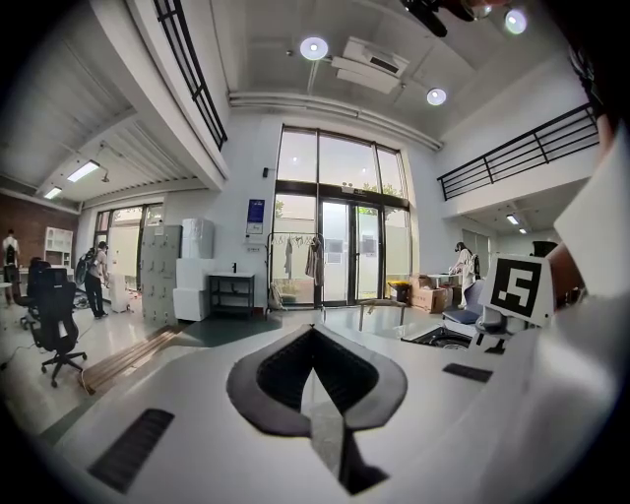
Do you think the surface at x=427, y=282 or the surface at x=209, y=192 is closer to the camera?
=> The surface at x=209, y=192.
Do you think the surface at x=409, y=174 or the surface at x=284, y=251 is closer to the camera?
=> The surface at x=284, y=251.
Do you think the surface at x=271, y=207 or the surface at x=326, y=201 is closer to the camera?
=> The surface at x=271, y=207.
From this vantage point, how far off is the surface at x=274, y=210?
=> 293 cm.
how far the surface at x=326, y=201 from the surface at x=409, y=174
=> 257 cm.
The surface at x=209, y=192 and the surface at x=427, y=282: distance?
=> 497 cm.
